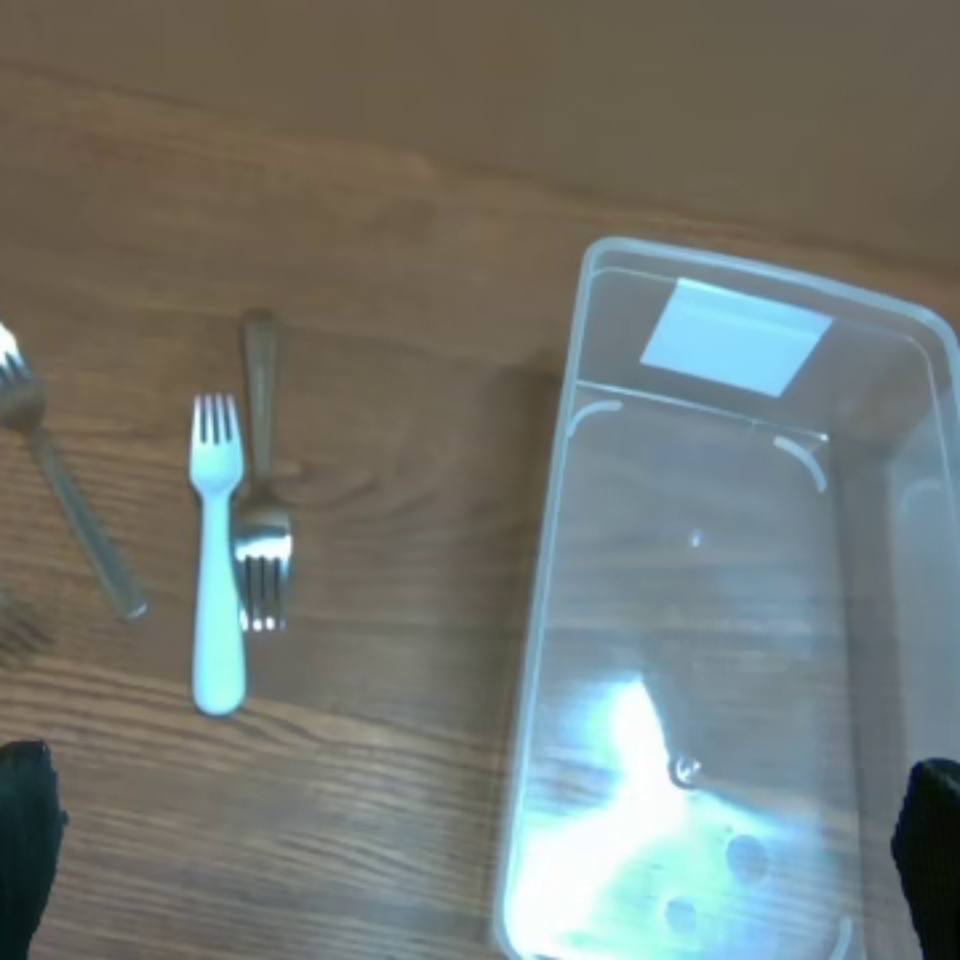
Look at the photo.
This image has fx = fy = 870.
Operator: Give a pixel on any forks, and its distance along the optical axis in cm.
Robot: (217,545), 40.1cm
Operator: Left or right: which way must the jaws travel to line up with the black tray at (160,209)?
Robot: not in the image
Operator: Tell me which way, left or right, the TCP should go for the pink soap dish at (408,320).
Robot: not in frame
